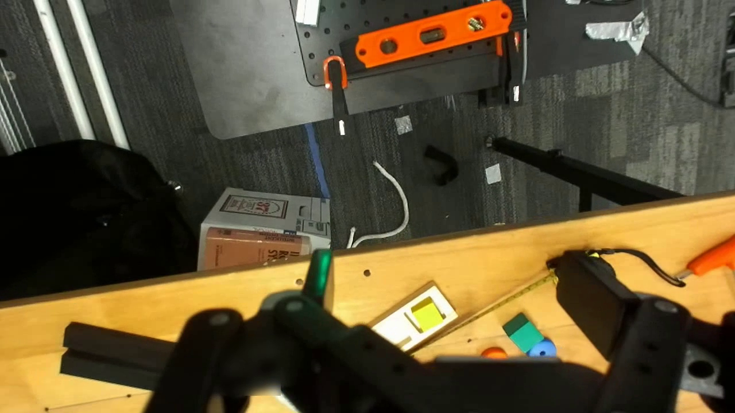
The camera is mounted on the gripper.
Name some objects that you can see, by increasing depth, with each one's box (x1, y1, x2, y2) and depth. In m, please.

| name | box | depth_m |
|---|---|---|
| black plastic bar | [60, 322, 175, 390] | 0.499 |
| orange spirit level | [341, 0, 513, 68] | 0.516 |
| green block | [509, 322, 544, 353] | 0.519 |
| green block | [502, 313, 530, 336] | 0.521 |
| blue round block | [527, 338, 556, 357] | 0.533 |
| black bag | [0, 141, 197, 299] | 1.056 |
| cardboard box | [202, 227, 311, 270] | 1.113 |
| white pipe | [34, 0, 95, 140] | 1.156 |
| white pipe | [67, 0, 130, 150] | 1.223 |
| cardboard box | [198, 188, 331, 270] | 1.264 |

